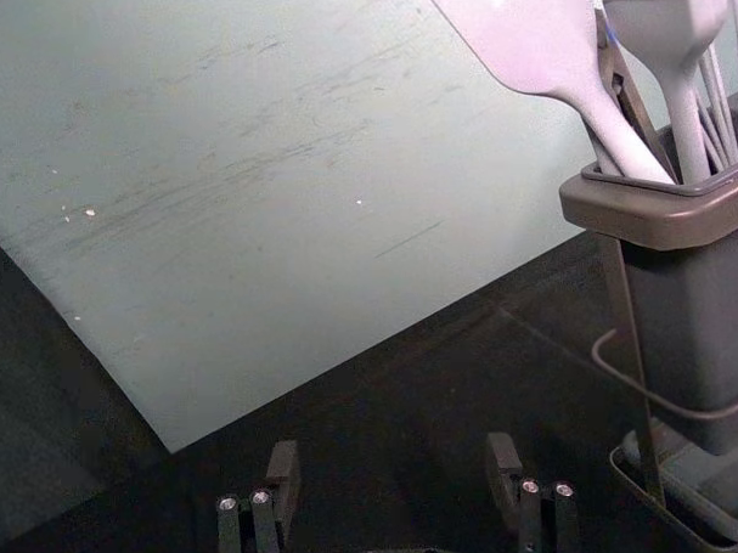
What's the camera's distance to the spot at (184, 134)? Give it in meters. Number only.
0.599
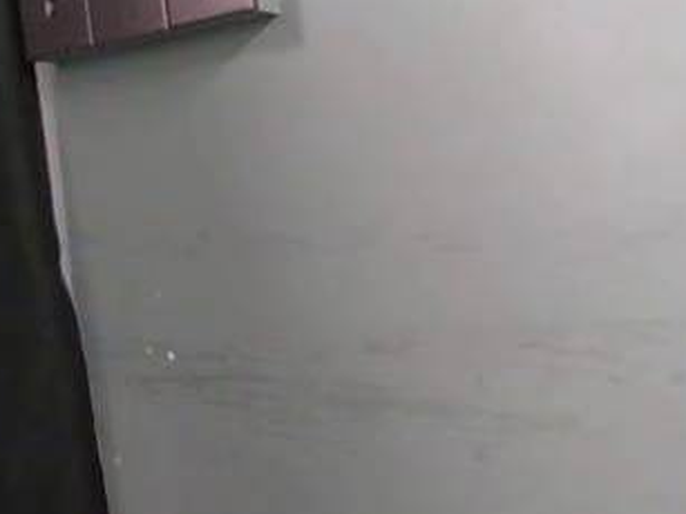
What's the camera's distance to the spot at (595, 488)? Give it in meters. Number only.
0.664
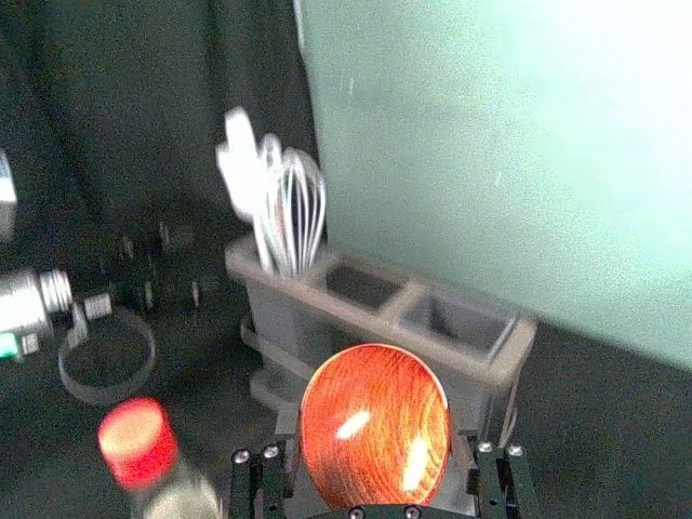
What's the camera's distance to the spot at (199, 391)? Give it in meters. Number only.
0.438
